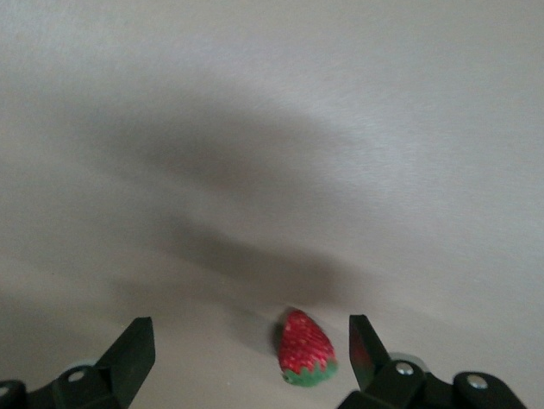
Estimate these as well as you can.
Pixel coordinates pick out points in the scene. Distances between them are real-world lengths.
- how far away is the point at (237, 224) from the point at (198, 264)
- 3.1 cm
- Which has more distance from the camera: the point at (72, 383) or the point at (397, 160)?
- the point at (397, 160)
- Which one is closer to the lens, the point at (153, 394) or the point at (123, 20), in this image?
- the point at (123, 20)
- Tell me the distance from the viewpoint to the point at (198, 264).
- 18.3 cm
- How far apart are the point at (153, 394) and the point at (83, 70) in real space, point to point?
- 18.7 cm
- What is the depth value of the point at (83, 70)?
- 16.7 cm
